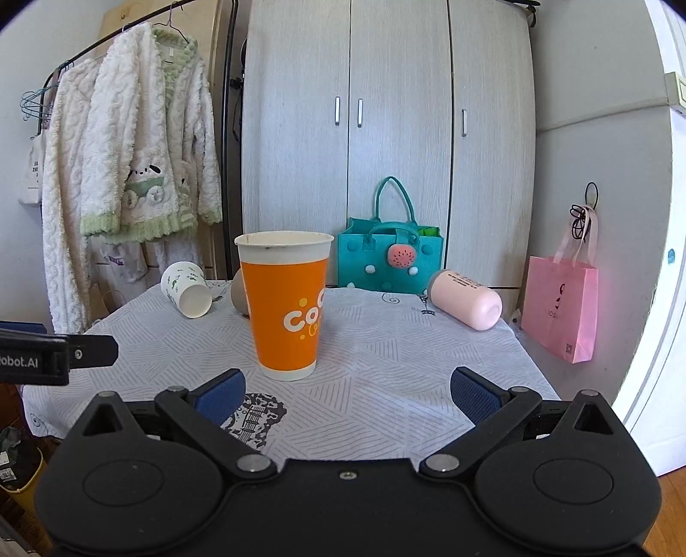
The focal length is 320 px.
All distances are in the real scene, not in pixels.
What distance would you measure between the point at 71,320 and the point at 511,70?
5.652 ft

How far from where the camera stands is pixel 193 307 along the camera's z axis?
420 millimetres

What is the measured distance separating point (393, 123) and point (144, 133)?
755mm

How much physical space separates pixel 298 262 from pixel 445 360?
0.204 meters

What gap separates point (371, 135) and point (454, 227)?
42.5 centimetres

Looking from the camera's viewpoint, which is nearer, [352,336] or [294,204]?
[352,336]

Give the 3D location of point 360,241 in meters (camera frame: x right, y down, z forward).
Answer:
(0.041, -0.157, 0.863)

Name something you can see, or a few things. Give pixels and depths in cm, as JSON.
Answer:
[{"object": "pink cup", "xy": [464, 297], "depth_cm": 42.1}, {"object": "teal felt bag", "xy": [386, 256], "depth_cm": 87.6}, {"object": "wardrobe", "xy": [386, 107], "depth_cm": 90.5}, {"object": "pink paper bag", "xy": [562, 309], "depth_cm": 76.5}]

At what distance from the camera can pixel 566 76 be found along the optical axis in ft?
2.262

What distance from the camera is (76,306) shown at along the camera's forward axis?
71.7cm

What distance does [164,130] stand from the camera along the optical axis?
657 mm

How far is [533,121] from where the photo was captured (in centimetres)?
91.3

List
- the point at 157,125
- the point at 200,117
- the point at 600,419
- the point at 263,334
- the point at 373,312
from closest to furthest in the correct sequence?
the point at 600,419 → the point at 263,334 → the point at 373,312 → the point at 157,125 → the point at 200,117

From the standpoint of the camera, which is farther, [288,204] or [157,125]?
[288,204]

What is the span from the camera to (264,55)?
0.818 m

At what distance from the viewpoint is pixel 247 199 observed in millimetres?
1001

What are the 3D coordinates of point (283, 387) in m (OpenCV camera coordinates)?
(-0.060, 0.085, 0.294)

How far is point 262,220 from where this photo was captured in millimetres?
1029
